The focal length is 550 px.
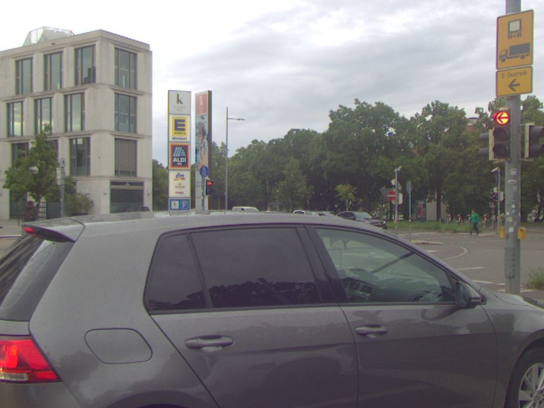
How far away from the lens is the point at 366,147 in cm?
6372

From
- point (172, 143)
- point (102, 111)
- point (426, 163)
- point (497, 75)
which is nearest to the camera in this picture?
point (497, 75)

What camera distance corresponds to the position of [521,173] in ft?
177

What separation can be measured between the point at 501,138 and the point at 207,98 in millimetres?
33930

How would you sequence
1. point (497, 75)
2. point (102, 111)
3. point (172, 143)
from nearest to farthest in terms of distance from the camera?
point (497, 75) < point (172, 143) < point (102, 111)

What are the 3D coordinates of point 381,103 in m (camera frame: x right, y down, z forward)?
(12.17, -10.76, 61.50)

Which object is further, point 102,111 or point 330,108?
point 330,108

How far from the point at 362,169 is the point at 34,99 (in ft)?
121

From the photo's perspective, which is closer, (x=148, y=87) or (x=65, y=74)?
(x=65, y=74)

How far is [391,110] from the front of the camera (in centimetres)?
6541

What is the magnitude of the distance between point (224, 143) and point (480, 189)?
89.8ft

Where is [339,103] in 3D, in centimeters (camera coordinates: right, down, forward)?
(785, -1127, 6416)

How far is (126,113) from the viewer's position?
50590mm

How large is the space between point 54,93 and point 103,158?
8.23 meters

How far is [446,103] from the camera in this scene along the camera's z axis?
2954 inches

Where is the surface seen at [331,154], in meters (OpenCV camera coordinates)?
(6.59, -5.32, 61.03)

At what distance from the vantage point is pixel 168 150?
3882cm

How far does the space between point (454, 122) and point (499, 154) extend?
26.8 feet

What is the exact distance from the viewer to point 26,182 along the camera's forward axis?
66.8ft

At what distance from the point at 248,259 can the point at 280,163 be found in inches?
2626

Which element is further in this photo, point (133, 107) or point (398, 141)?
point (398, 141)

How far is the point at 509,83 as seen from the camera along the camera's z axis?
968 cm

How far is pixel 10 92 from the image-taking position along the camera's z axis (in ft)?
173
